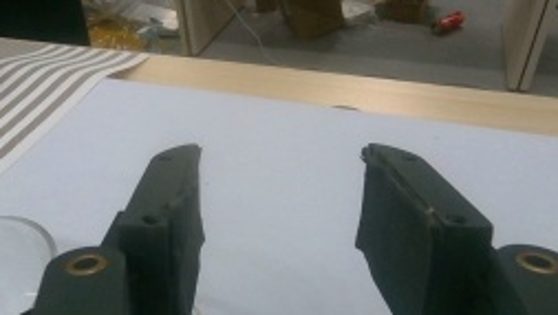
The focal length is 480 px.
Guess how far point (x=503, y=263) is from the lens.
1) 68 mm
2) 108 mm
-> 1)
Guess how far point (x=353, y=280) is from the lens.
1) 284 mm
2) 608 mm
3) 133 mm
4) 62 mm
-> 1)
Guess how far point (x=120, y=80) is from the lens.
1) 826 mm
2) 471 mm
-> 2)
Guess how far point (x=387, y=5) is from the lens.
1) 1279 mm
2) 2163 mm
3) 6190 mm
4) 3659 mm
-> 2)
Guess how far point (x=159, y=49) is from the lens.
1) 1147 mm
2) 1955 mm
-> 2)
